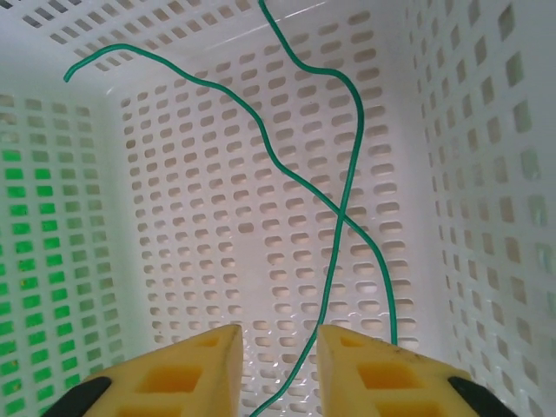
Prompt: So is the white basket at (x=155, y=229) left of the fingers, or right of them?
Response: Left.

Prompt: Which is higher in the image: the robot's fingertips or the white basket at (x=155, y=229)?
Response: The white basket at (x=155, y=229).

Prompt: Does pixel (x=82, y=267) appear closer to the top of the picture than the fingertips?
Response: Yes.

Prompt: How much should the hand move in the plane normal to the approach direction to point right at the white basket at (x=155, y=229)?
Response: 8.1 centimetres to the left, 3.6 centimetres down.

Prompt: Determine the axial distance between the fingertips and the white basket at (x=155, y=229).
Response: Around 12.8 centimetres.

